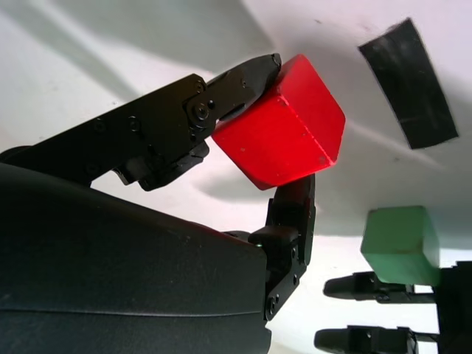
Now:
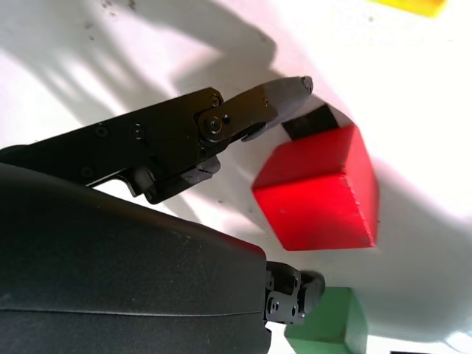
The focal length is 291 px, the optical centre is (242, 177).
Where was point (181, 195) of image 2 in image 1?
hidden
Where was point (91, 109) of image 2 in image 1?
[161, 64]
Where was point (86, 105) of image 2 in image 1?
[156, 61]
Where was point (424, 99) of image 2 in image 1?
out of view
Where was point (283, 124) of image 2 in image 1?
[360, 48]
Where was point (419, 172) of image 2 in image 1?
out of view
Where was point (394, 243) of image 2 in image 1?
out of view
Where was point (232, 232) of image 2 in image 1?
hidden
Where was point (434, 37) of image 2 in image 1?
out of view
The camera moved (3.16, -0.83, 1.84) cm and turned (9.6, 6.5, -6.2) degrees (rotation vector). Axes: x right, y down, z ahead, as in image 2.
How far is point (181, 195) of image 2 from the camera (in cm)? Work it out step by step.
Same point in image 1: hidden, so can't triangulate
Estimated depth: about 23.8 cm
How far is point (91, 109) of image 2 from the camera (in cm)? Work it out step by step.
Same point in image 1: (161, 64)
Lens distortion: small
Corrected for the turn = (161, 64) rotated by (-9.6, -6.5, 6.2) degrees = (140, 105)
Disparity in x = 140 - 91 = 49 px
Pixels from centre = 140 - 242 = -102 px
Depth = (focal length * move right - pixels from centre * move ahead) / disparity = (291 * 3.16 - (-102) * 1.84) / 49 = (919.56 - (-187.68)) / 49 = 1107.24 / 49 = 22.6 cm
